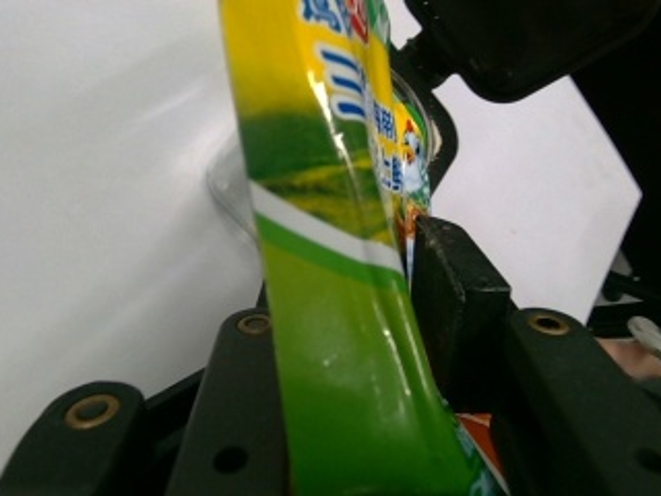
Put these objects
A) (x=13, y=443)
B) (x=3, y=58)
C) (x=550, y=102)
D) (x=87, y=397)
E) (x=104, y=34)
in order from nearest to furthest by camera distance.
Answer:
(x=87, y=397), (x=13, y=443), (x=3, y=58), (x=104, y=34), (x=550, y=102)

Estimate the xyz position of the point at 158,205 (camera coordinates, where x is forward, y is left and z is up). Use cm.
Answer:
(20.5, 7.9, 1.9)

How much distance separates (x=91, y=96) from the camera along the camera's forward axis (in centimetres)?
19.9

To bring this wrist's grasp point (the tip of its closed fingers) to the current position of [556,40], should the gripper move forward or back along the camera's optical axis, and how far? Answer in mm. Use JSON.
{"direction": "forward", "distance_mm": 52}

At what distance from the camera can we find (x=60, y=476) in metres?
0.050

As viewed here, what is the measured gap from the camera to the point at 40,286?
0.175 m

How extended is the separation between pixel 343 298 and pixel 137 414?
0.111 ft

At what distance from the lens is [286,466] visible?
0.169 feet

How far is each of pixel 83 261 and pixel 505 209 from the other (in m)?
0.281

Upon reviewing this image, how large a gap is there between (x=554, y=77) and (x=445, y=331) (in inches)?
5.41

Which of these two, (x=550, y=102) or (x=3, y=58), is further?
(x=550, y=102)

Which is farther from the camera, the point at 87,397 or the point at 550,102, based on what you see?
the point at 550,102

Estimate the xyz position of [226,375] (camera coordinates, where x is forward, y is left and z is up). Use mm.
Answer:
(66, 15, -19)

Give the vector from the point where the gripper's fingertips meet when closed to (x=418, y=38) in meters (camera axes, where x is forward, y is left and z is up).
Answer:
(0.079, -0.028, 0.091)

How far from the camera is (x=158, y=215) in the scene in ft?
0.669

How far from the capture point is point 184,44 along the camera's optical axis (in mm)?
228

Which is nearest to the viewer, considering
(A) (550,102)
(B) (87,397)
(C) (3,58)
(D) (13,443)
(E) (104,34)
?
(B) (87,397)

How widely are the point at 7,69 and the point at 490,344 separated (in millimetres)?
214

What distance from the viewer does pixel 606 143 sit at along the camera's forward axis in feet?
1.431

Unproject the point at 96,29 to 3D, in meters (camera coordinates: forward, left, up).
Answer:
(0.206, 0.109, 0.101)

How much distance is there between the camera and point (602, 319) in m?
1.490

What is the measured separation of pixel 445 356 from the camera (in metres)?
0.083

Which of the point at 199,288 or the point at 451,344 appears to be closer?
the point at 451,344

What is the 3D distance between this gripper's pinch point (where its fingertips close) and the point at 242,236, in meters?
0.124

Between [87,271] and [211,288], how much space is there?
0.052 meters

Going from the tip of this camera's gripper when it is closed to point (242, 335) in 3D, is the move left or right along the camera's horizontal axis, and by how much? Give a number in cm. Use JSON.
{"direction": "left", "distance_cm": 2.4}
